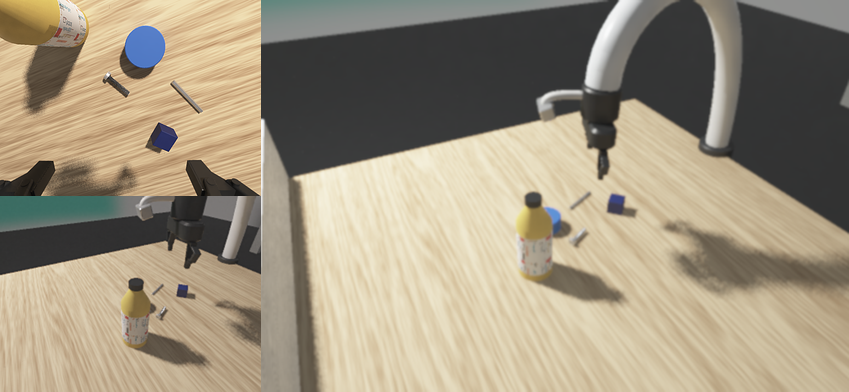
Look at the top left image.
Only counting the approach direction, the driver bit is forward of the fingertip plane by 6in.
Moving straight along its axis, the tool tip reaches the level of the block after 5in.
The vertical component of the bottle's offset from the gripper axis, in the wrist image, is 4in up.
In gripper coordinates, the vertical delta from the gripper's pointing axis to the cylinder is 3in up.
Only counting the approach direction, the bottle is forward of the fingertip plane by 2in.
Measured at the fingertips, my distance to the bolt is 6in.
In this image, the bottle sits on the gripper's left.
